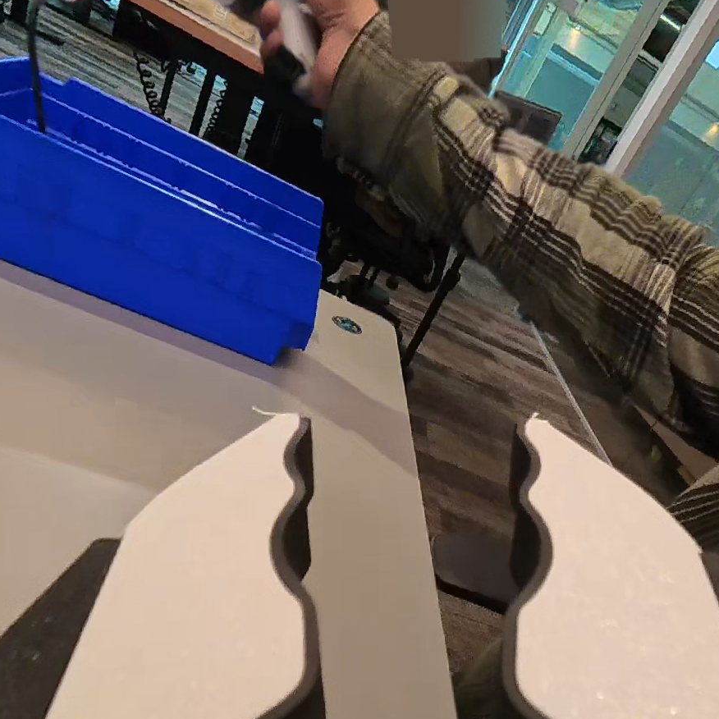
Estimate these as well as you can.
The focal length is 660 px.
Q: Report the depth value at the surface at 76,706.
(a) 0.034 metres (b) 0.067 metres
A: b
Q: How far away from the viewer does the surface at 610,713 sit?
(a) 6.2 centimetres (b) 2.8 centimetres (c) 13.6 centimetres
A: a
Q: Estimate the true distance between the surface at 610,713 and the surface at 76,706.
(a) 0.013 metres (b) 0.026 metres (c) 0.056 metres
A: c
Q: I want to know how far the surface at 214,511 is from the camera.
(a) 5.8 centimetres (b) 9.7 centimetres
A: b
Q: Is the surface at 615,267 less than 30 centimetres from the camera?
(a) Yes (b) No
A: b
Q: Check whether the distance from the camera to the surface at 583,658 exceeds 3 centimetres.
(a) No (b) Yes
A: b
